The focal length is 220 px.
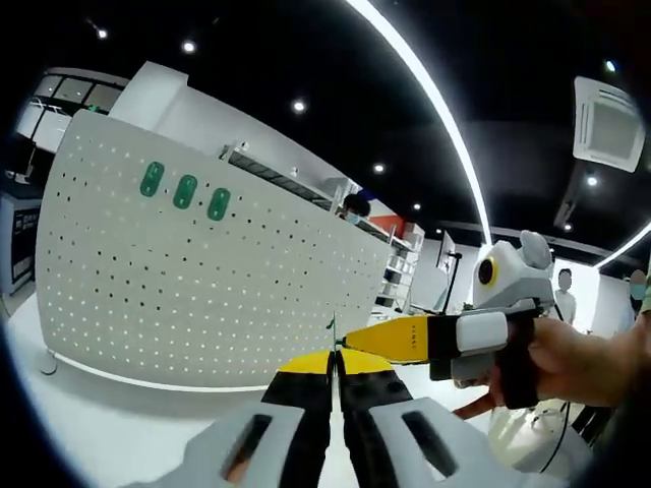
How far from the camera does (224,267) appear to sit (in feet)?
0.917

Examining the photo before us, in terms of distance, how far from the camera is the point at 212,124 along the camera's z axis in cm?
205.5

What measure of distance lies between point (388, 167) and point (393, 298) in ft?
8.619

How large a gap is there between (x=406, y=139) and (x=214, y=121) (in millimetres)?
2630

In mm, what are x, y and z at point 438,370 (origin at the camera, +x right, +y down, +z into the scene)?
(77, 86, 121)

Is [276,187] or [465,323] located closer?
[465,323]

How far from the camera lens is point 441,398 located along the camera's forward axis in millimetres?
452

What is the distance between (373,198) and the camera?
4.240 metres

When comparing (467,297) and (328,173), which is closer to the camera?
(328,173)

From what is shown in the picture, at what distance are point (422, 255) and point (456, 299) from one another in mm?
1520

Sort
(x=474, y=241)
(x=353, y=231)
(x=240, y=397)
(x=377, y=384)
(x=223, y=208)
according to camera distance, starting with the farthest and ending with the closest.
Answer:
(x=474, y=241)
(x=353, y=231)
(x=240, y=397)
(x=223, y=208)
(x=377, y=384)

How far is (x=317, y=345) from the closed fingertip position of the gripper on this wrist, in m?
0.345

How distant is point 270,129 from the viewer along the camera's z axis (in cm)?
260.7

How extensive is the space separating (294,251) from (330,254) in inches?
3.19

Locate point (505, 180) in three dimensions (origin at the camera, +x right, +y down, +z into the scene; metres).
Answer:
(2.841, -1.122, 2.522)

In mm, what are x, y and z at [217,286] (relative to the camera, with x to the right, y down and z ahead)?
(-163, 53, 275)

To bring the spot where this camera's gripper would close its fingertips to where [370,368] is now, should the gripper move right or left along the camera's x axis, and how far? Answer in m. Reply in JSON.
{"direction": "right", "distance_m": 0.019}

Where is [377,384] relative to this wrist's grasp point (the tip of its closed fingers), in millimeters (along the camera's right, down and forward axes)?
(20, -1, -58)

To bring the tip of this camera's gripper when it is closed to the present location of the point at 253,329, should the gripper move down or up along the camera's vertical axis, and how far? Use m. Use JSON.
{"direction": "down", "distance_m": 0.084}

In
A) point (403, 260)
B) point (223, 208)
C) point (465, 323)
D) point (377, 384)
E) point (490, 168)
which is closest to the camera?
point (377, 384)

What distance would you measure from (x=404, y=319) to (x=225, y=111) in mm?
3058

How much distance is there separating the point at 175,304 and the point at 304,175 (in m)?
3.128

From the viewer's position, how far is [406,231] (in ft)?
16.696

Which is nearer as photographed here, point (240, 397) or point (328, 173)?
point (240, 397)

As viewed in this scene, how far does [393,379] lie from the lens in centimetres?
6.9

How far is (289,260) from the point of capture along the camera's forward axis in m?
0.352

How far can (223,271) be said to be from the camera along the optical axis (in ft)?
0.916
